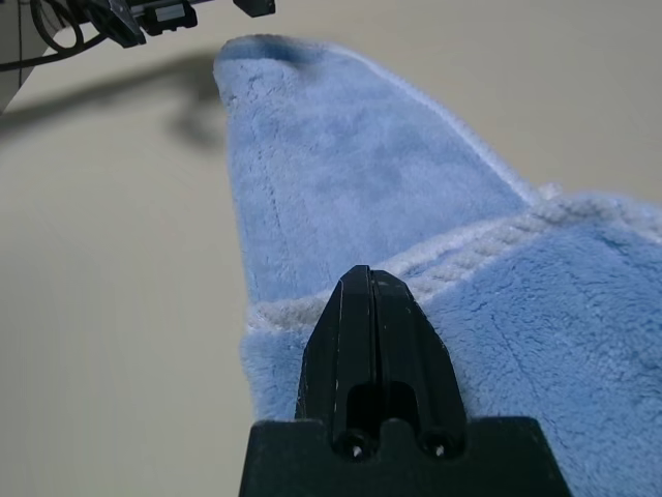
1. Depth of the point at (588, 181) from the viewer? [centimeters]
Approximately 17.3 centimeters
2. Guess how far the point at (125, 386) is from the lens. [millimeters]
Approximately 141 millimeters
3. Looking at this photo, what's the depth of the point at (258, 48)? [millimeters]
Approximately 272 millimeters
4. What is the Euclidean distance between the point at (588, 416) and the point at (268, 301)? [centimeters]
Approximately 9.6 centimeters
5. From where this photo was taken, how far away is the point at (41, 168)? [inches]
Approximately 10.6 inches
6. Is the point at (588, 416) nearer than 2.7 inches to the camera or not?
No
